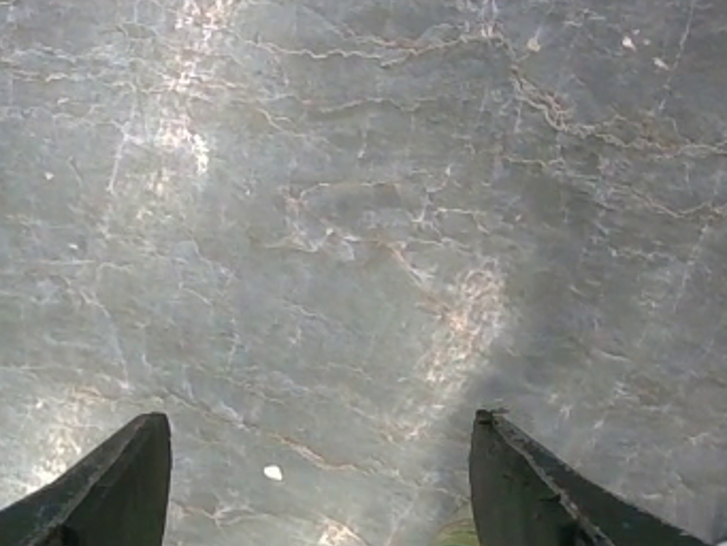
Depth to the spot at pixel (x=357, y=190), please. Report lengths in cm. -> 26.9 cm
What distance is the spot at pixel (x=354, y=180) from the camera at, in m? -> 0.268 m
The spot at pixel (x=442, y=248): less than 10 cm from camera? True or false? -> false
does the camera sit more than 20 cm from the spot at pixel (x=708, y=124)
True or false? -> true
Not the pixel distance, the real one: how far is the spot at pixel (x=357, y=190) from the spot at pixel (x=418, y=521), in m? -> 0.129 m
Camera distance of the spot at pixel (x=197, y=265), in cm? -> 29.0 cm
